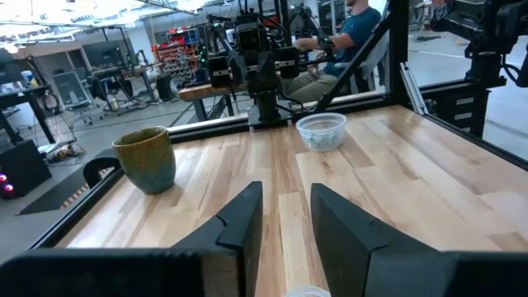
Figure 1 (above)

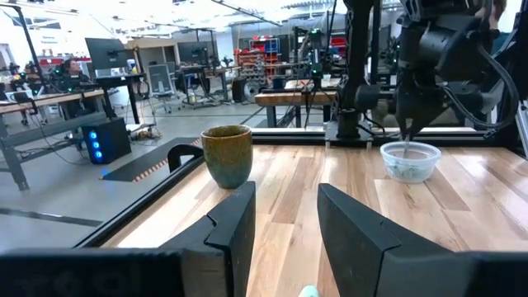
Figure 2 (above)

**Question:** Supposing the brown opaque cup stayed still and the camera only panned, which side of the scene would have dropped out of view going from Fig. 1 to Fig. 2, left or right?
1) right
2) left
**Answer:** 1) right

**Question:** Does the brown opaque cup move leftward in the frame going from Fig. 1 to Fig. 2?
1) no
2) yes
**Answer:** 1) no

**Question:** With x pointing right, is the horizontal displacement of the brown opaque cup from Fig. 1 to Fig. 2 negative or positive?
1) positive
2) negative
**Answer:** 1) positive

